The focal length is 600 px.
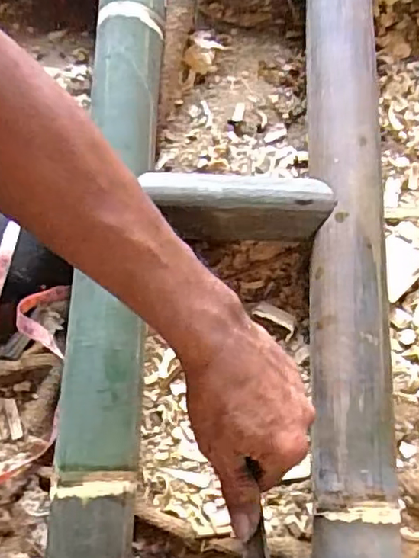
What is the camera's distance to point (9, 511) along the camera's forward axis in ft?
1.64

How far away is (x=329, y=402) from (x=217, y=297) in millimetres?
150

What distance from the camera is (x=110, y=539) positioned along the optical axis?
441mm

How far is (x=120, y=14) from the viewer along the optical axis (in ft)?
1.85

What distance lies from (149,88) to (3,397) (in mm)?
307

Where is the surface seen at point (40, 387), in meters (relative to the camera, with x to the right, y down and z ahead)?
(-0.145, 0.095, 0.521)

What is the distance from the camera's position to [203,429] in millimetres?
388

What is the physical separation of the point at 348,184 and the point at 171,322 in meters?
0.23

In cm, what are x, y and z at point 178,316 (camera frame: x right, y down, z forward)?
(-1.8, 2.3, 36.3)

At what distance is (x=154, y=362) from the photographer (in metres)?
0.54

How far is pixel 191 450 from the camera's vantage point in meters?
0.52

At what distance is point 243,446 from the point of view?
0.39 m

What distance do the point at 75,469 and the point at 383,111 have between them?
441 mm

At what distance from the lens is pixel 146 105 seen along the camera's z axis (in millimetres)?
556

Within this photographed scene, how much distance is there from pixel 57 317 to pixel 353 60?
35.2 cm

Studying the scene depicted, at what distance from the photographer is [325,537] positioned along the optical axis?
43.7 cm

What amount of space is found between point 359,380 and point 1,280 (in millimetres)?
306

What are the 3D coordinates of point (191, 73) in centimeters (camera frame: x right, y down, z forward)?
(-1.8, -20.8, 61.3)
